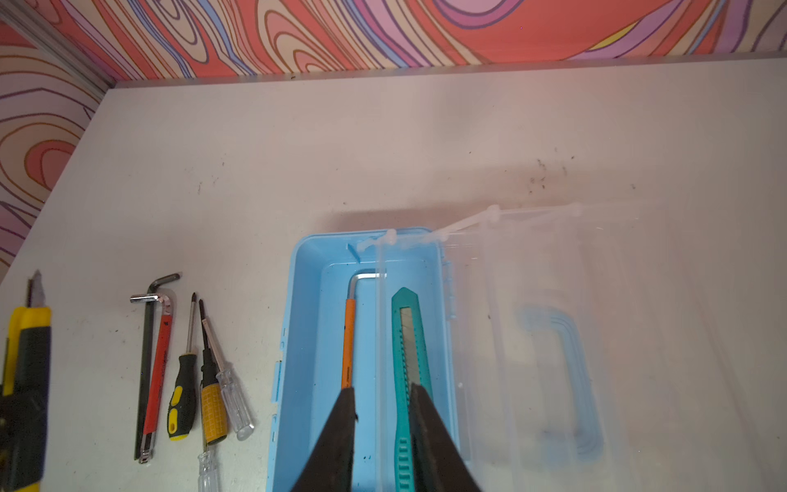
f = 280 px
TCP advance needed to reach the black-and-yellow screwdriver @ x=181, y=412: 0.13 m
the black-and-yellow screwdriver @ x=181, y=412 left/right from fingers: Left: 0.21 m
